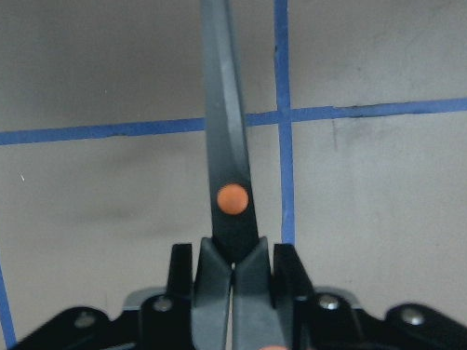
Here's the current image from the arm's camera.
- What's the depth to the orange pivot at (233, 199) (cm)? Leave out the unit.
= 14.3
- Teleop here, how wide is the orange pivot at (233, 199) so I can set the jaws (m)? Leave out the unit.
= 0.010
